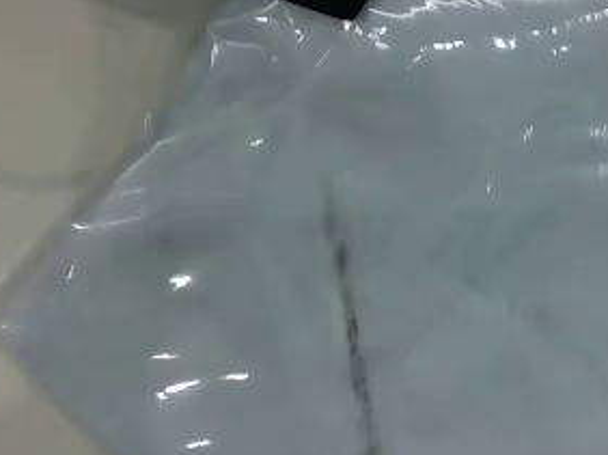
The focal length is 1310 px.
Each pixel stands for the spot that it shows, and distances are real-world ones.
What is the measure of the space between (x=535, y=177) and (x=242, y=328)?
9.9cm

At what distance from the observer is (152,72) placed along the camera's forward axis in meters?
0.440

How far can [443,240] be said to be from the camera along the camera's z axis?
38.3 centimetres

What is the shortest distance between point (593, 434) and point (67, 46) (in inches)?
8.81

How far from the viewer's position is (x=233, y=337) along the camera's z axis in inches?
15.65

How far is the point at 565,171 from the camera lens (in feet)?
1.231

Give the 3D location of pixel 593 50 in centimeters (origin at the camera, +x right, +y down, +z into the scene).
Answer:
(8.5, -5.2, 38.3)

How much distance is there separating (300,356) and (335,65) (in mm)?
93

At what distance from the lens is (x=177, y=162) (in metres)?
0.424

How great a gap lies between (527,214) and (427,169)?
34 mm

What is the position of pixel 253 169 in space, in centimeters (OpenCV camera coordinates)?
(-1.6, -1.8, 41.3)

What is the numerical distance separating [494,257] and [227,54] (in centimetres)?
11.6

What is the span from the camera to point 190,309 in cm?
40.6

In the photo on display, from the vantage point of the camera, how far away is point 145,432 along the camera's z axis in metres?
0.399

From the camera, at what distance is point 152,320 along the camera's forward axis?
0.409 meters

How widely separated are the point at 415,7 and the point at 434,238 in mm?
76

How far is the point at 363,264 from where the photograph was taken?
39.0 centimetres

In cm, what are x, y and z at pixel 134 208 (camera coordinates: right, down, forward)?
(-5.3, -0.6, 42.5)
